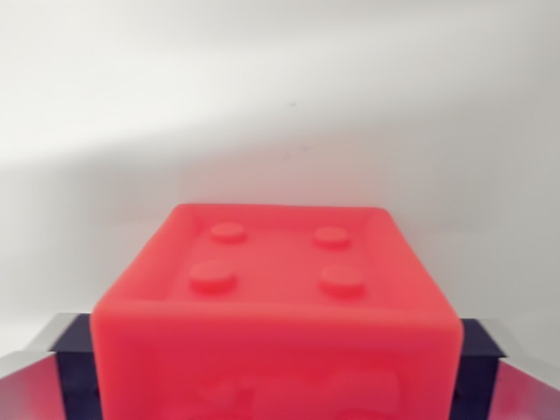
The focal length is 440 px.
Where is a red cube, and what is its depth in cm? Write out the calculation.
Location: (251, 312)
Opposite edges: (94, 312), (453, 312)
Span in the image = 453 - 94 = 359 px
Physical span ≈ 5.7 cm
Depth = focal length · physical span / span in the image = 440 · 5.7 / 359 = 7.0 cm
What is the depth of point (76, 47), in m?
0.103
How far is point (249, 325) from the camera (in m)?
0.070
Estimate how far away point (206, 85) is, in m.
0.106
